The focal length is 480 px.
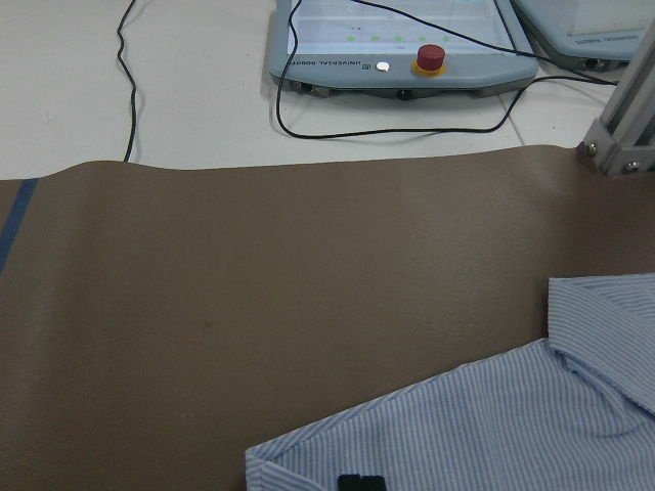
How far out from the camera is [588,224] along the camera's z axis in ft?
0.940

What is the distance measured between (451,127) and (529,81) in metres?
0.112

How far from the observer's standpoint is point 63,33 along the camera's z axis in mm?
621

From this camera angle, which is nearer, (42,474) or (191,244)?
(42,474)

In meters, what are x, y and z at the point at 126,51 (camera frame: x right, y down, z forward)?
(-0.252, -0.246, 0.593)

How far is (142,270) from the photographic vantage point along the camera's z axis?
26.5 centimetres

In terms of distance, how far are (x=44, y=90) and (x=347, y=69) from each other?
348 millimetres

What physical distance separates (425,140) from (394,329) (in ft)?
0.994

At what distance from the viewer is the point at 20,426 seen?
0.212 metres

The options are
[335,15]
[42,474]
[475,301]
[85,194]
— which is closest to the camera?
[42,474]

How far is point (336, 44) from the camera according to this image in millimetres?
549

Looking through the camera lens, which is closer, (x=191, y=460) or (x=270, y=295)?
(x=191, y=460)

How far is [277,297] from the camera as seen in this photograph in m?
0.255

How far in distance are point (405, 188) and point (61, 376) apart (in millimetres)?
217

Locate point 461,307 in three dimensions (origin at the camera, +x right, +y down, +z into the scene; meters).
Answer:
(0.070, 0.031, 0.251)

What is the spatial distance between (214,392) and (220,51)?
0.493m

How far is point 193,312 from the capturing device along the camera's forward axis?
0.816 ft

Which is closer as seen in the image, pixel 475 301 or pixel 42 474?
pixel 42 474

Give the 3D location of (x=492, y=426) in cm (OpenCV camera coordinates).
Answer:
(7.4, 8.0, 21.3)

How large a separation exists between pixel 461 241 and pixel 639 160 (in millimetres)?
130

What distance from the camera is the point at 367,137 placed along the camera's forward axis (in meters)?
0.498

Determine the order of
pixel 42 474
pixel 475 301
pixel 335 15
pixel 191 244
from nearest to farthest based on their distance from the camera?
pixel 42 474 → pixel 475 301 → pixel 191 244 → pixel 335 15

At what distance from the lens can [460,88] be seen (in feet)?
1.684
